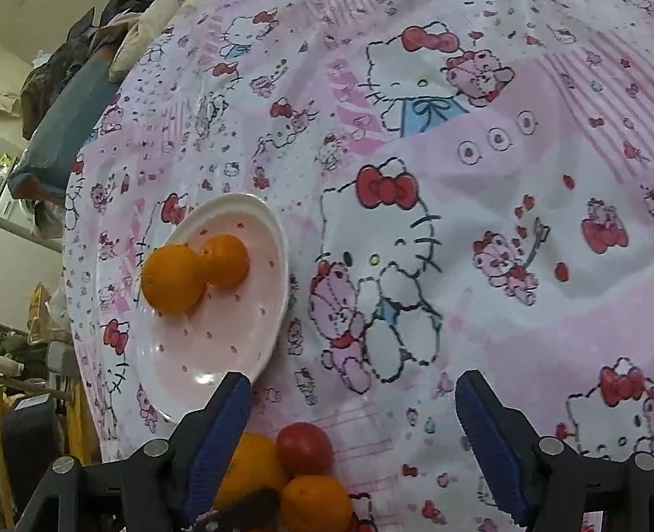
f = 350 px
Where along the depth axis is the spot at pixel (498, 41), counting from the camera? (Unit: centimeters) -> Around 20.2 centimeters.
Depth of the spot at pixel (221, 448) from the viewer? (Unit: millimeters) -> Around 85 millimeters.
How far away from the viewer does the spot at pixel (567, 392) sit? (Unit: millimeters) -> Around 127 millimeters.
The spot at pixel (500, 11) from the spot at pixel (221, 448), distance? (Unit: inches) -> Around 13.1 inches.
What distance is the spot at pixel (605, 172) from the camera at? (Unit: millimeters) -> Around 147 millimeters.
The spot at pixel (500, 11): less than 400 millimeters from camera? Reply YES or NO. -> YES.
